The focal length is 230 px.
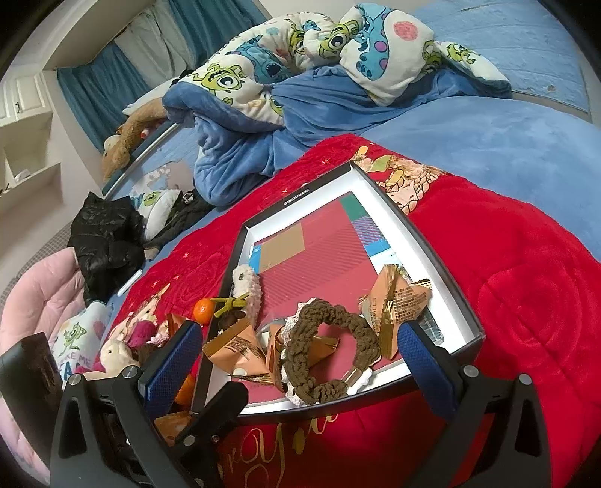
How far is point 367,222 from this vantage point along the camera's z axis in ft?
0.822

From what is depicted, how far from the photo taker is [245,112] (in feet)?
2.050

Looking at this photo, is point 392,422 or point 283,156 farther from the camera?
point 283,156

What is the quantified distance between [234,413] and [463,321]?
0.470ft

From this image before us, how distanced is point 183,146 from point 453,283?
1.336m

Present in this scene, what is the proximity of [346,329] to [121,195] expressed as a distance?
155.6cm

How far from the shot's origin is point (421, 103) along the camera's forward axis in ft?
1.761

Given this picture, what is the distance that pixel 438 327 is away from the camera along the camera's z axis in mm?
125

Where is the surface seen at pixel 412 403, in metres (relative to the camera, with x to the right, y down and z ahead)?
(0.067, 0.089, 0.105)

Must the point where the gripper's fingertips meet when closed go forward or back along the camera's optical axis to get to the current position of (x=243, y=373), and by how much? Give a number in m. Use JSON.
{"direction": "forward", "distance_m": 0.035}

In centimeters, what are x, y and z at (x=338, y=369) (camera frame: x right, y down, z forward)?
(2.7, 8.1, 14.8)

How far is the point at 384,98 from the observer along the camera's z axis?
57.5 cm

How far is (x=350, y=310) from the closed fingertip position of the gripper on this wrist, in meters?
0.066

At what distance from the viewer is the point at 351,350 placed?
154mm

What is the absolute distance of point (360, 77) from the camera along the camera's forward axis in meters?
0.555

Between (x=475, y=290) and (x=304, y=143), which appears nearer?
(x=475, y=290)

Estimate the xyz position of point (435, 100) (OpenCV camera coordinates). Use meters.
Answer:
(0.422, -0.477, 0.503)

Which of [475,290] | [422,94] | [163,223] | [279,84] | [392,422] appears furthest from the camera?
[163,223]

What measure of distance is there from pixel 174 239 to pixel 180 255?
36.8cm

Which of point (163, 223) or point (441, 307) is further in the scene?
point (163, 223)

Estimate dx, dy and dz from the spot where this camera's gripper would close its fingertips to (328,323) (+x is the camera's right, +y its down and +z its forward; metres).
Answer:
(0.019, 0.011, 0.023)

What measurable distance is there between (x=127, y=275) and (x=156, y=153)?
700 millimetres

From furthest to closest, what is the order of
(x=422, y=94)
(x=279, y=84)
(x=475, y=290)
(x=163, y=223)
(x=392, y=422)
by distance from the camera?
(x=163, y=223) > (x=279, y=84) > (x=422, y=94) > (x=475, y=290) > (x=392, y=422)

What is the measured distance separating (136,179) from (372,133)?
1311 mm

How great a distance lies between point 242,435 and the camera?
5.57 inches

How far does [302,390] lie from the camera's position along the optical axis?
0.118 meters

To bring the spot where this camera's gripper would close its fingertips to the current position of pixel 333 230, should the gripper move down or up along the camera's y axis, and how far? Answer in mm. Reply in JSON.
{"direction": "up", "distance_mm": 66}
